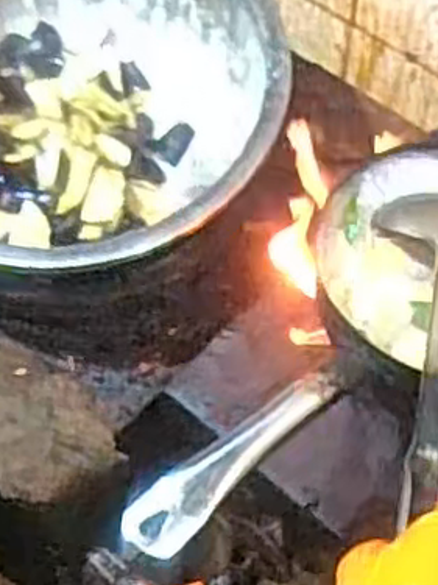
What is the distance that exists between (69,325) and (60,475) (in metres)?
0.152

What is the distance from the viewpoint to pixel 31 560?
1.577 m

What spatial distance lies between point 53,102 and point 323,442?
1.541 feet

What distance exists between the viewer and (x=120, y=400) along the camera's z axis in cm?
90.9

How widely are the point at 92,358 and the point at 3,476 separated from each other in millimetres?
135

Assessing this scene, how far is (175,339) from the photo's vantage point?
0.954 metres

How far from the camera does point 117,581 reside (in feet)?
2.518

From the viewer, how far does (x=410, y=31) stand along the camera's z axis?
1.062m

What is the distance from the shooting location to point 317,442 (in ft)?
2.477

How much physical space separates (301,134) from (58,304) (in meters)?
0.310

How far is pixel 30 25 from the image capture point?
108.5cm

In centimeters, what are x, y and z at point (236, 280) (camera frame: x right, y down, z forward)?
(1.6, -1.1, 97.7)

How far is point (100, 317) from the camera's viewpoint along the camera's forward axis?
954 mm

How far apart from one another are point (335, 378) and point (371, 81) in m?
0.576

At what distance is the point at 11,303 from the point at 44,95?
8.47 inches

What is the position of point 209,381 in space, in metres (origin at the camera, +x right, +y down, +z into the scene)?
(-0.007, 0.070, 0.790)

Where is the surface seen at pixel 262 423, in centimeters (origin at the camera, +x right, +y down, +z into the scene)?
(2.8, 8.4, 64.5)

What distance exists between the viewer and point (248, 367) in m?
0.790
